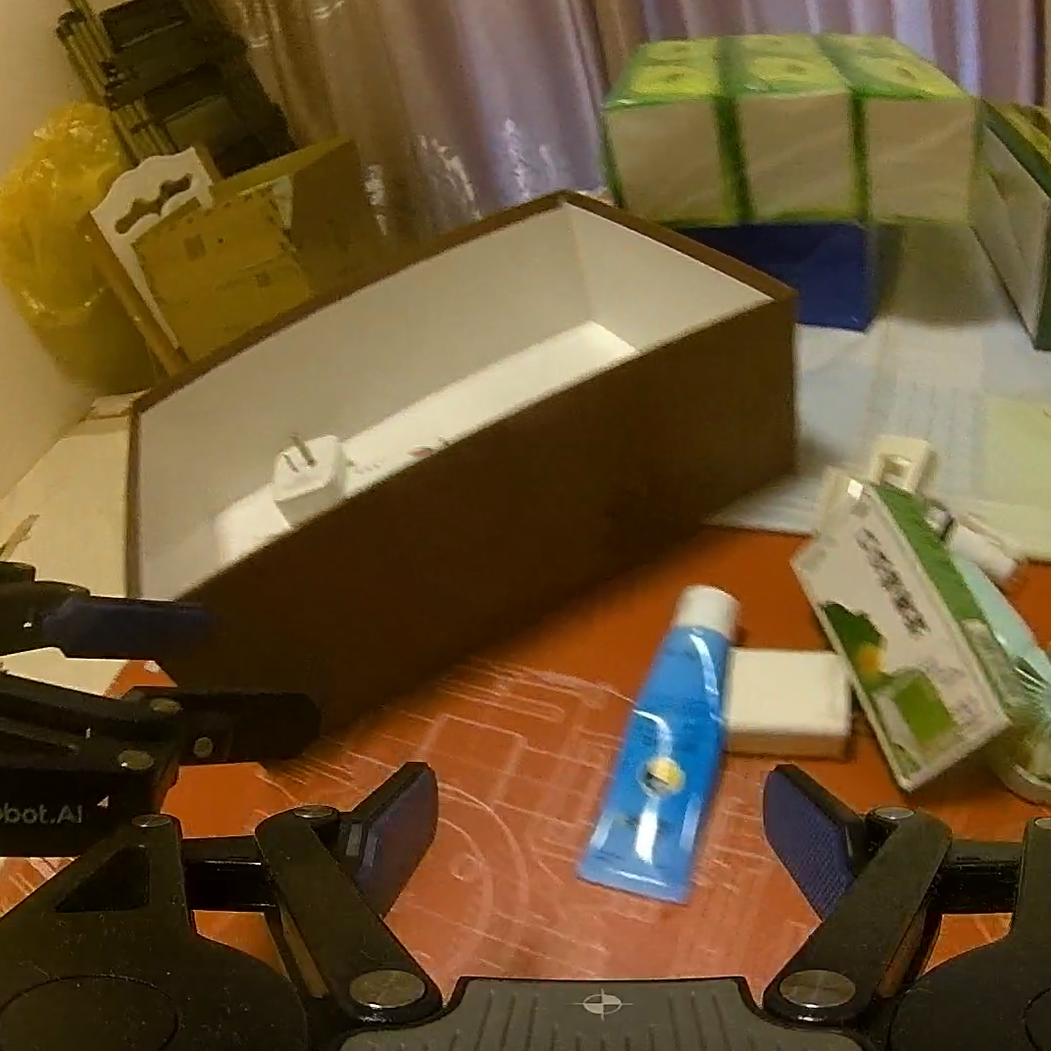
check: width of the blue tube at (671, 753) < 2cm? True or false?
False
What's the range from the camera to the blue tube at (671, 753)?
0.300m
